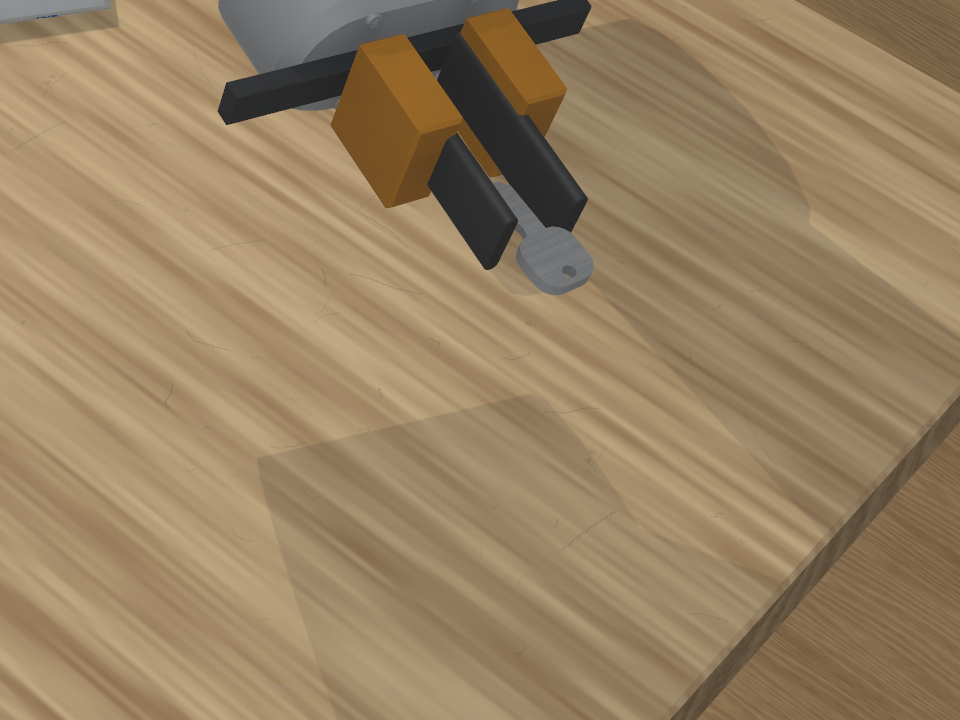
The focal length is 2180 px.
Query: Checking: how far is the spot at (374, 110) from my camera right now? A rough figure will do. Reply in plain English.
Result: Seen from the camera, the spot at (374, 110) lies at a depth of 0.59 m.
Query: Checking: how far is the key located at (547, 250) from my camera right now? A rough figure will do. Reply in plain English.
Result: Seen from the camera, the key located at (547, 250) lies at a depth of 0.58 m.
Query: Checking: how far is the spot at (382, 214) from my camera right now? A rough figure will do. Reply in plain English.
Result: Seen from the camera, the spot at (382, 214) lies at a depth of 0.80 m.
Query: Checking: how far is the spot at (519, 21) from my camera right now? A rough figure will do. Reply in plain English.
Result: Seen from the camera, the spot at (519, 21) lies at a depth of 0.63 m.
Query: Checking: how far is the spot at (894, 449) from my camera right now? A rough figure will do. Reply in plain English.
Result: Seen from the camera, the spot at (894, 449) lies at a depth of 0.74 m.
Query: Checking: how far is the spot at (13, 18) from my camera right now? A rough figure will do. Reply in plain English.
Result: Seen from the camera, the spot at (13, 18) lies at a depth of 0.86 m.
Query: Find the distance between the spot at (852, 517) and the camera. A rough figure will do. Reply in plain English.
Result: Relative to the camera, the spot at (852, 517) sits at a depth of 0.73 m.
